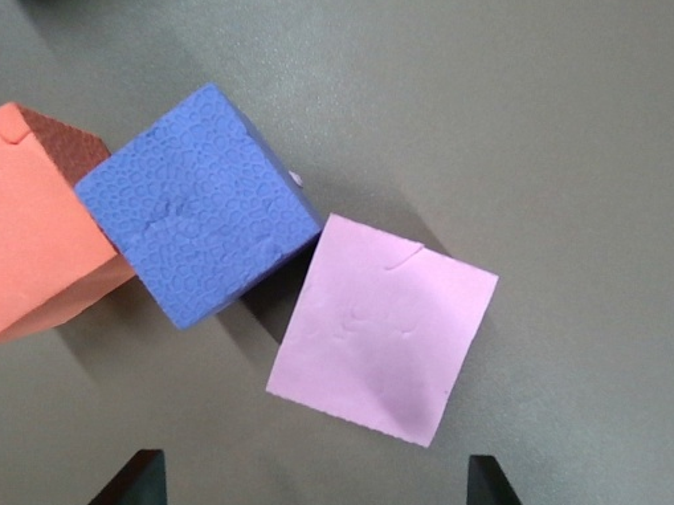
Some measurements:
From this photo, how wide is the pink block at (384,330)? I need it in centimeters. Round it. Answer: 6 cm
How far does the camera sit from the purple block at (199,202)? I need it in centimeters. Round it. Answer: 17 cm
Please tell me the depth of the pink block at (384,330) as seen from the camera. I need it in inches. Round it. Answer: 7 in
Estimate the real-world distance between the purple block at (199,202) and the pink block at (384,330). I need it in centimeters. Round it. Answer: 7 cm
